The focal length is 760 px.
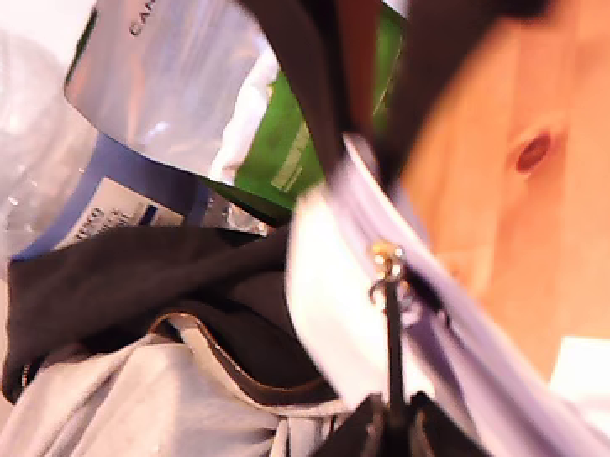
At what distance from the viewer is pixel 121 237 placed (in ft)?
1.80

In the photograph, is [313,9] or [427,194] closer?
[313,9]

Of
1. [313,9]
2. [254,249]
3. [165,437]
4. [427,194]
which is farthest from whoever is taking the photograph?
[427,194]

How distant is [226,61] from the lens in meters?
0.50

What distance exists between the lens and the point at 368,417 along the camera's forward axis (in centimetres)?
11.8

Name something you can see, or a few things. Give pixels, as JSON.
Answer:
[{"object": "pouch", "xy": [494, 395]}]

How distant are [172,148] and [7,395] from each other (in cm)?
22.9

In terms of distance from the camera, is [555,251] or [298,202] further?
[298,202]

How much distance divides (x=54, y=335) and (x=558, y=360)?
32.5 centimetres

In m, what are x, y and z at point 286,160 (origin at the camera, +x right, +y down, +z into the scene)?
(-0.012, -0.045, 0.506)

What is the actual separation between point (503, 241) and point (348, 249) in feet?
1.03

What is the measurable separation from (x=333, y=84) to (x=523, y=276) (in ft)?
0.99

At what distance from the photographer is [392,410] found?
0.399 ft

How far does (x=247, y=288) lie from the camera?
0.49 meters

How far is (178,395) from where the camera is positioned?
0.45 metres

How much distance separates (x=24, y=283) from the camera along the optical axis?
568 mm

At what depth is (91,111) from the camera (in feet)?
1.47

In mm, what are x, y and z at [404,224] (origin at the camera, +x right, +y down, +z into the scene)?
(23, -1, 172)
